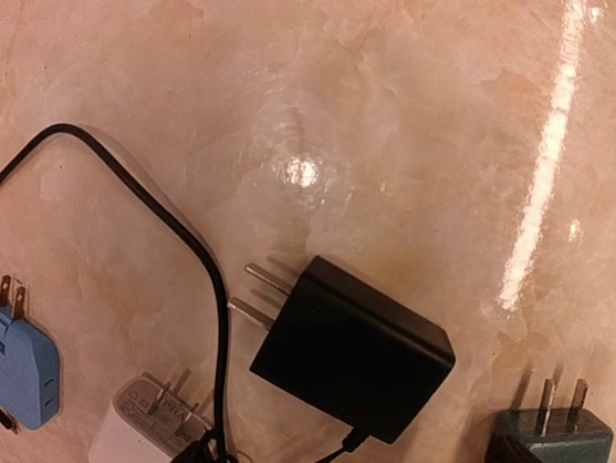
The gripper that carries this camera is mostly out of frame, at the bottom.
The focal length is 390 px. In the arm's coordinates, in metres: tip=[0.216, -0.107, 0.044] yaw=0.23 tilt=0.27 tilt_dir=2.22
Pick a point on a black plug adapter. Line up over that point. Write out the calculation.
Black plug adapter: pixel (343, 348)
Going straight down, the gripper lands at: (356, 429)
Error right in the image ≈ -0.003 m
Error up in the image ≈ 0.026 m
Image right, in the arm's axes = (cos(yaw), sin(yaw)) = (cos(0.23), sin(0.23)) = (0.974, 0.228)
Image up, in the arm's axes = (-sin(yaw), cos(yaw)) = (-0.228, 0.974)
Move = error right * image right + error up * image up = -0.003 * (0.974, 0.228) + 0.026 * (-0.228, 0.974) = (-0.009, 0.025) m
Target = tip + move = (0.216, -0.107) + (-0.009, 0.025) = (0.207, -0.082) m
Length of the move = sqrt((-0.009)^2 + 0.025^2) = 0.027 m
Lined up before moving (within 0.02 m)? 0.027 >= 0.02, so no
